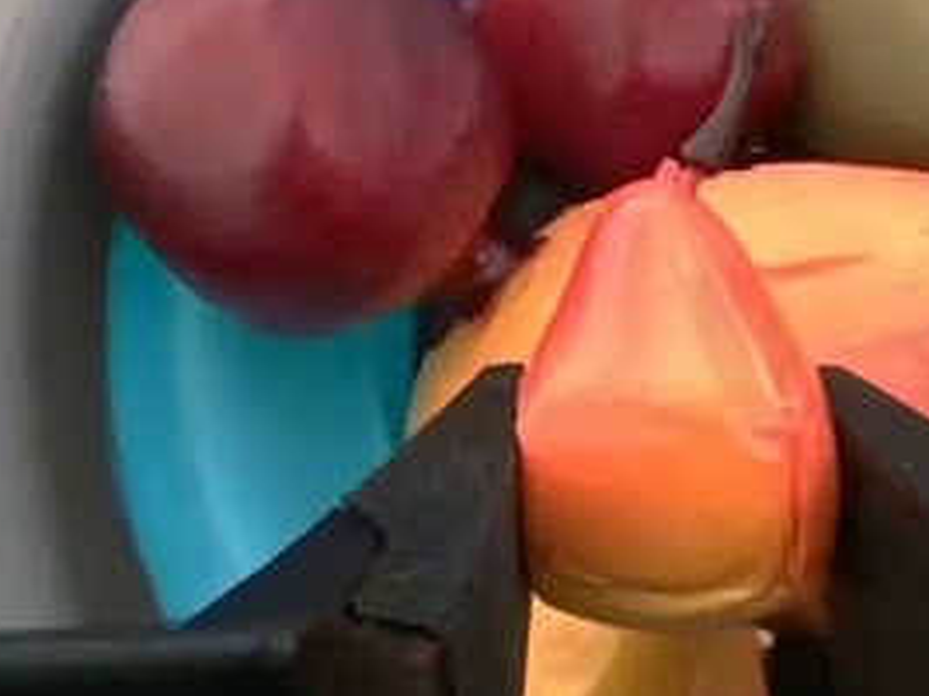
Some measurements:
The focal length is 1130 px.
> I'd like the real length of the small orange-red pear-shaped toy fruit near (676, 429), please. Answer in cm. No need to be exact.
4 centimeters.
> Planning a pinch grasp: is the small orange-red pear-shaped toy fruit near (676, 429) narrower than the 1.1 centimeters finger gap? Return a boolean.
False
> Can you tell how far the small orange-red pear-shaped toy fruit near (676, 429) is from the camera? Answer in cm. No need to be exact.
9 centimeters.
